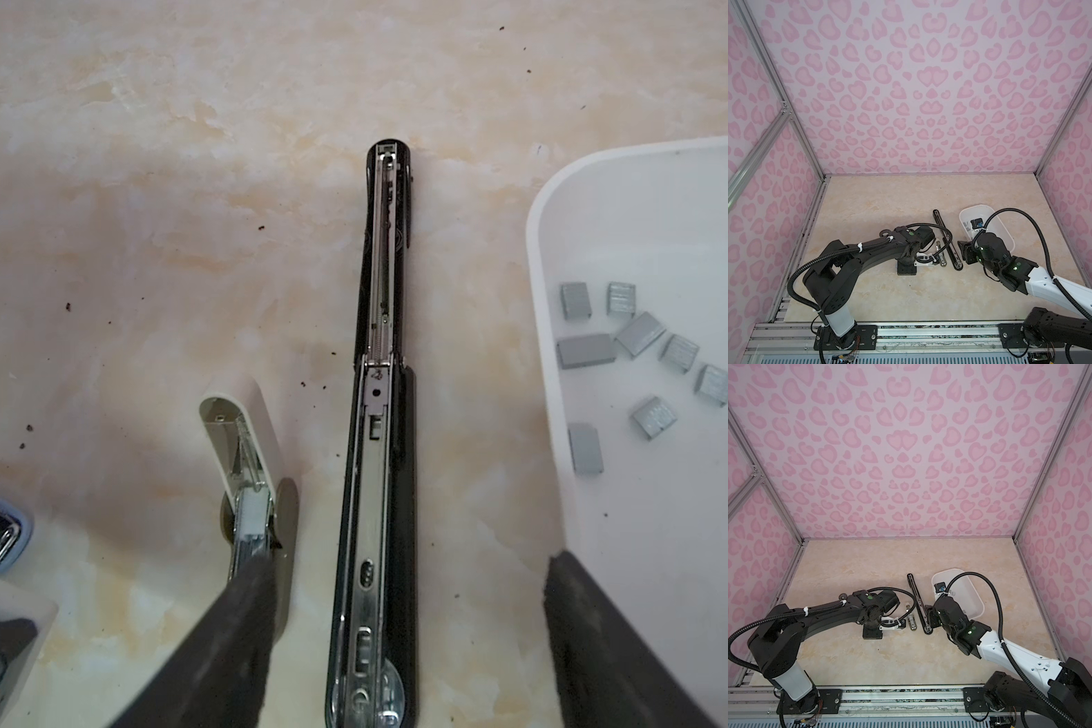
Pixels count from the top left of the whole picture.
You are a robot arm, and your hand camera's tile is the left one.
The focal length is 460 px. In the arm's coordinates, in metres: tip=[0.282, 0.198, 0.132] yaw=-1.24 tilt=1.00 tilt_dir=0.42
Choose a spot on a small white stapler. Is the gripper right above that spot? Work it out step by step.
Small white stapler: pixel (250, 430)
Where the gripper would land: (442, 590)
Gap right in the picture ≈ -0.071 m
Gap up in the picture ≈ 0.053 m
Picture right, in the arm's axes = (cos(yaw), sin(yaw)) = (cos(-1.24), sin(-1.24)) = (0.325, -0.946)
Picture up, in the arm's axes = (-sin(yaw), cos(yaw)) = (0.946, 0.325)
Move = gap right × picture right + gap up × picture up = -0.071 × (0.325, -0.946) + 0.053 × (0.946, 0.325) = (0.027, 0.084) m
New position = tip + move = (0.282, 0.198) + (0.027, 0.084) = (0.309, 0.282) m
Length of the move = √(0.027² + 0.084²) = 0.088 m
Lined up (within 0.02 m)? 0.088 ≥ 0.02, so no
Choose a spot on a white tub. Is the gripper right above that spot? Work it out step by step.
White tub: pixel (540, 300)
Where the gripper would land: (442, 590)
Gap right in the picture ≈ 0.049 m
Gap up in the picture ≈ 0.093 m
Picture right, in the arm's axes = (cos(yaw), sin(yaw)) = (cos(-1.24), sin(-1.24)) = (0.325, -0.946)
Picture up, in the arm's axes = (-sin(yaw), cos(yaw)) = (0.946, 0.325)
Move = gap right × picture right + gap up × picture up = 0.049 × (0.325, -0.946) + 0.093 × (0.946, 0.325) = (0.104, -0.016) m
New position = tip + move = (0.282, 0.198) + (0.104, -0.016) = (0.386, 0.182) m
Length of the move = √(0.104² + (-0.016)²) = 0.105 m
Lined up (within 0.02 m)? 0.105 ≥ 0.02, so no
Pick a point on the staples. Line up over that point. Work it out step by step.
Staples: pixel (640, 333)
Where the gripper would land: (442, 590)
Gap right in the picture ≈ 0.108 m
Gap up in the picture ≈ 0.107 m
Picture right, in the arm's axes = (cos(yaw), sin(yaw)) = (cos(-1.24), sin(-1.24)) = (0.325, -0.946)
Picture up, in the arm's axes = (-sin(yaw), cos(yaw)) = (0.946, 0.325)
Move = gap right × picture right + gap up × picture up = 0.108 × (0.325, -0.946) + 0.107 × (0.946, 0.325) = (0.136, -0.067) m
New position = tip + move = (0.282, 0.198) + (0.136, -0.067) = (0.418, 0.131) m
Length of the move = √(0.136² + (-0.067)²) = 0.152 m
Lined up before the move (within 0.02 m)? 0.152 ≥ 0.02, so no
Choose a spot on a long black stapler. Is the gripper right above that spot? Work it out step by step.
Long black stapler: pixel (378, 300)
Where the gripper would land: (442, 590)
Gap right in the picture ≈ -0.025 m
Gap up in the picture ≈ 0.123 m
Picture right, in the arm's axes = (cos(yaw), sin(yaw)) = (cos(-1.24), sin(-1.24)) = (0.325, -0.946)
Picture up, in the arm's axes = (-sin(yaw), cos(yaw)) = (0.946, 0.325)
Move = gap right × picture right + gap up × picture up = -0.025 × (0.325, -0.946) + 0.123 × (0.946, 0.325) = (0.108, 0.064) m
New position = tip + move = (0.282, 0.198) + (0.108, 0.064) = (0.390, 0.262) m
Length of the move = √(0.108² + 0.064²) = 0.126 m
Lined up (within 0.02 m)? 0.126 ≥ 0.02, so no
